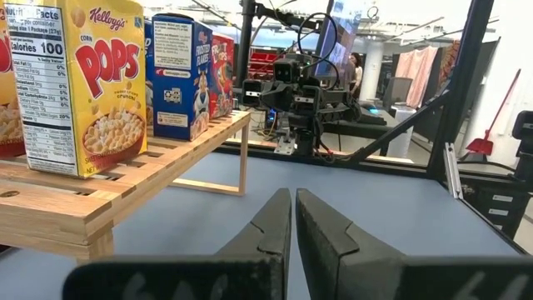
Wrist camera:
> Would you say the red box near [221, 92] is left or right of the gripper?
left
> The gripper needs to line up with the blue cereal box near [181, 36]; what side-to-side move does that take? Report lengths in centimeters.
9.3 centimetres to the left
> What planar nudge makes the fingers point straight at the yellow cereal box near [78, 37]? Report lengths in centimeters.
12.1 centimetres to the left, 6.5 centimetres up
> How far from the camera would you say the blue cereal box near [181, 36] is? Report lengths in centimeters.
25.3 centimetres
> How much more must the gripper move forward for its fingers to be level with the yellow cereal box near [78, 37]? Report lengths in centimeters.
7.1 centimetres
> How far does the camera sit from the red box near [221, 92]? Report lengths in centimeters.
38.7 centimetres
